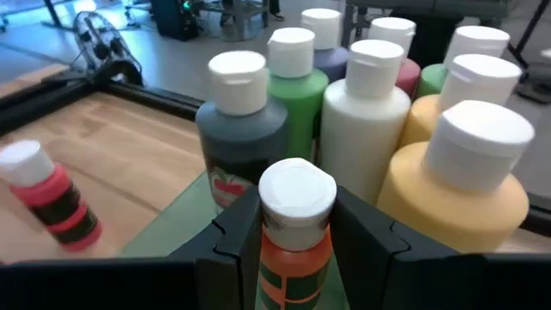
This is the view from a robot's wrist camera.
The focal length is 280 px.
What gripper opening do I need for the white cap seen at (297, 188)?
roughly 24mm

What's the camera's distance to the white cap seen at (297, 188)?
roughly 98mm

